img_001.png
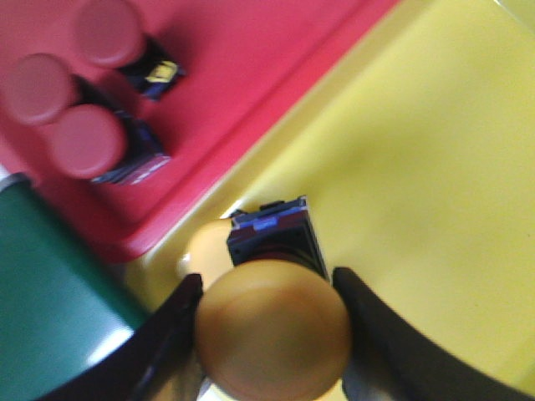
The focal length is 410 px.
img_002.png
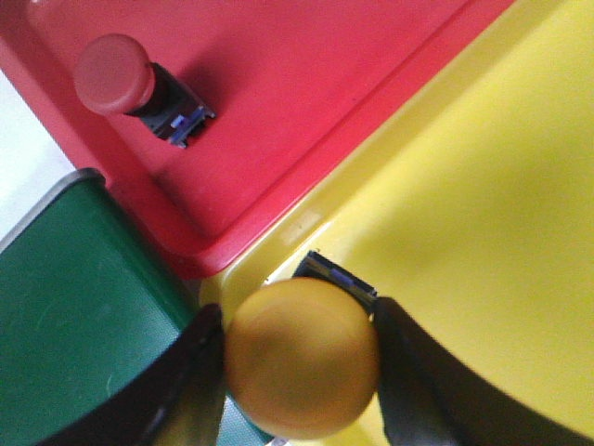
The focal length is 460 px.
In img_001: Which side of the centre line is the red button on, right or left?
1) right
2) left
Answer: 2
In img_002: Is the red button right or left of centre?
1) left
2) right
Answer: 1
